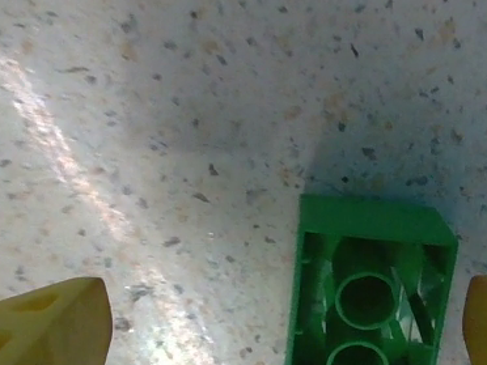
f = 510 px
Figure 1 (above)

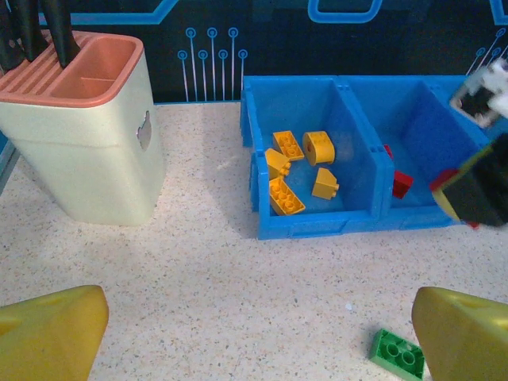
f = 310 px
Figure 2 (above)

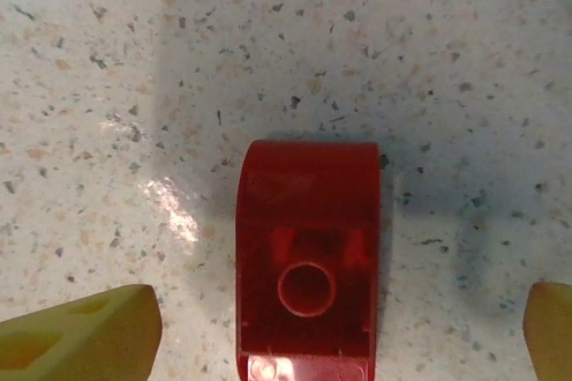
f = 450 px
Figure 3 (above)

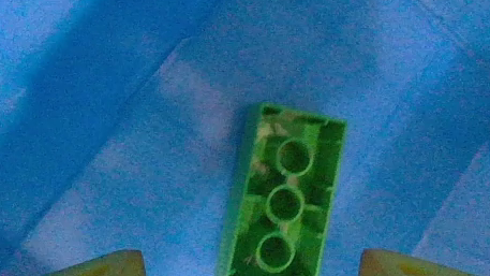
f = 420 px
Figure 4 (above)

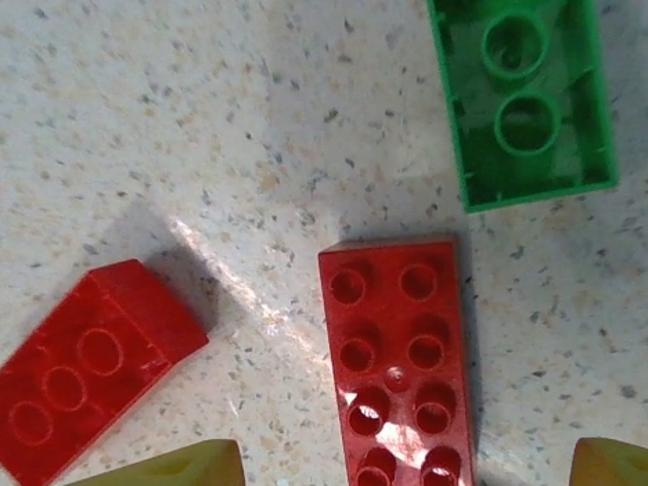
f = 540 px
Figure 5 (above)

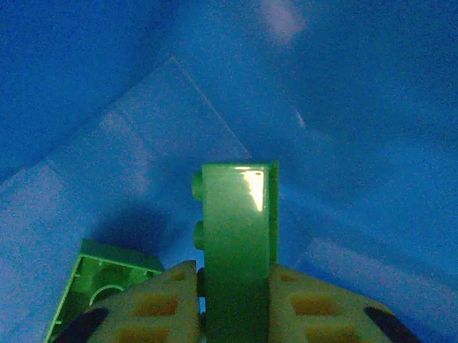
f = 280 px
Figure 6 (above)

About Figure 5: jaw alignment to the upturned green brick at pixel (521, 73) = Right by 2.3 cm, up by 5.9 cm.
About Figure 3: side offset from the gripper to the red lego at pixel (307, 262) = Left by 0.7 cm.
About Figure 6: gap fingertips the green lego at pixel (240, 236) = 2.4 cm.
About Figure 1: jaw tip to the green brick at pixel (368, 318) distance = 2.4 cm.
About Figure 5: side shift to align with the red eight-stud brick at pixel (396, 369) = Left by 0.2 cm.
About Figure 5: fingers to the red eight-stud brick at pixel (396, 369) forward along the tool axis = 3.7 cm.
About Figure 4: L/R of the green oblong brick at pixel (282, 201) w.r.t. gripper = Right.
